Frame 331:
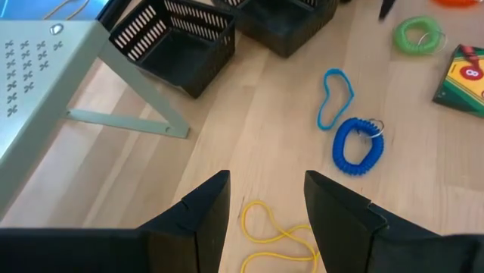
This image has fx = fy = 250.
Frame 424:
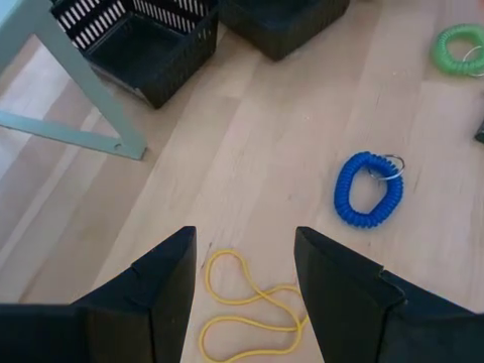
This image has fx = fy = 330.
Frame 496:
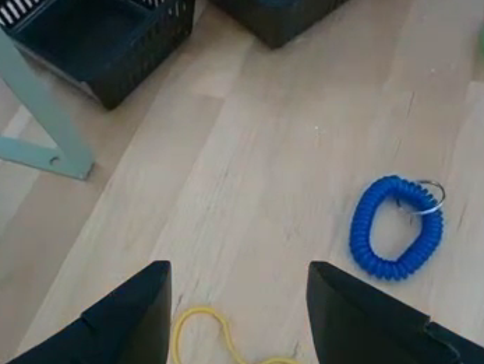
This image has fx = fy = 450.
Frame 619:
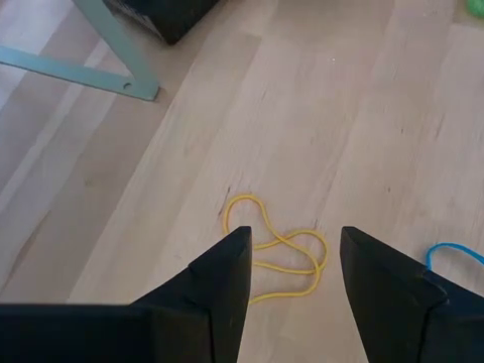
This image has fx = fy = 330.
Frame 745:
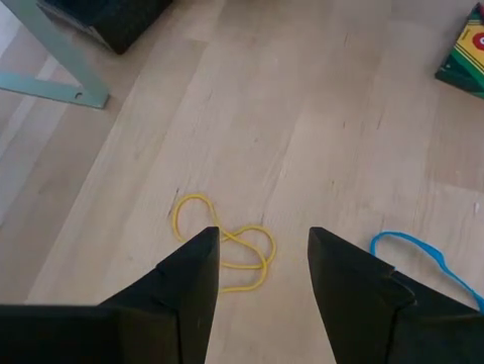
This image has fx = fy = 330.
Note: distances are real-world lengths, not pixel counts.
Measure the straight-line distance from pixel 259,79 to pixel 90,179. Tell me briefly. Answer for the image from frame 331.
Roughly 23.8 cm in a straight line.

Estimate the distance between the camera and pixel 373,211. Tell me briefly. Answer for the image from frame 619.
I'd say 21.2 cm.

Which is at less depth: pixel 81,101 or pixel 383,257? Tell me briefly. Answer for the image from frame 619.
The closer one is pixel 383,257.

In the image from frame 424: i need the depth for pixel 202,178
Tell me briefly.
Roughly 26.6 cm.

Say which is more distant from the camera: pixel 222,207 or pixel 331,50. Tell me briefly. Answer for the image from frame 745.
Pixel 331,50, I'd say.

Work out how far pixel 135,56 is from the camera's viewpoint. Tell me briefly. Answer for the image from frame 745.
Somewhere near 28.4 cm.

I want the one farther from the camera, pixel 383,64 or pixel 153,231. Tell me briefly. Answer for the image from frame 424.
pixel 383,64

